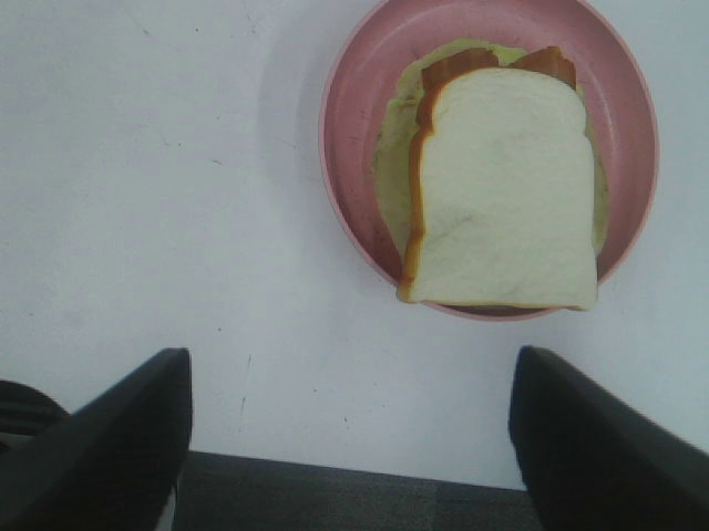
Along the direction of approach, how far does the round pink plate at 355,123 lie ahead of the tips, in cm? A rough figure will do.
24 centimetres

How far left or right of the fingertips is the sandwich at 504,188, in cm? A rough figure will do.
right by 9 centimetres

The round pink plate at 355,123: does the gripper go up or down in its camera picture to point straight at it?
up

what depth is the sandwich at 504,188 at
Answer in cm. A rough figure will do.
30 centimetres

